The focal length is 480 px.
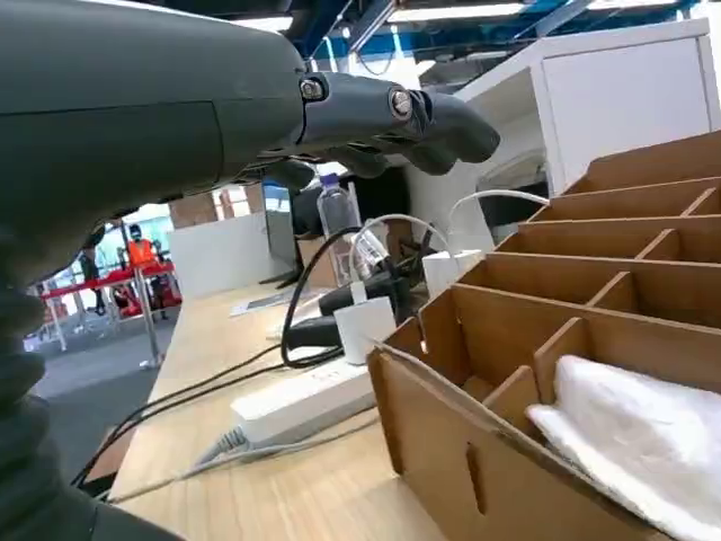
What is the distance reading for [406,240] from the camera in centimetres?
102.4

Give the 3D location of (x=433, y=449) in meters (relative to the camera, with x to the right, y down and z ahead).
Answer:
(0.029, 0.071, 0.192)

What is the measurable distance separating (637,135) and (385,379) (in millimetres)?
355

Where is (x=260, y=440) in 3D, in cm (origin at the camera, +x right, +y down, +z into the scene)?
(-6.4, 10.9, 31.2)

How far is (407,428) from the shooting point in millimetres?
219

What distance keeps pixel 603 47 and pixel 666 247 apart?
0.325 meters

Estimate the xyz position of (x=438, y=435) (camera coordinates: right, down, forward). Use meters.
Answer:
(0.030, 0.063, 0.183)

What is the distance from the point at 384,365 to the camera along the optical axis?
234mm

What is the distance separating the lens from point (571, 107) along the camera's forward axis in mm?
409

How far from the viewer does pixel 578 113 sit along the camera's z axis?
0.412 metres

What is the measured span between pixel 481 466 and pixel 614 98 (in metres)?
0.393

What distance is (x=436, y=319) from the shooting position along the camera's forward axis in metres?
0.252

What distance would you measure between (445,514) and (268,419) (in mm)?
153

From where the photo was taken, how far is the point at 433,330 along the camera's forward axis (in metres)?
0.251

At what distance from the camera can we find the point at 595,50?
1.349ft

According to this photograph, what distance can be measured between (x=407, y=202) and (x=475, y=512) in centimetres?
92.5

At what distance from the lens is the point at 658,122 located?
1.428ft
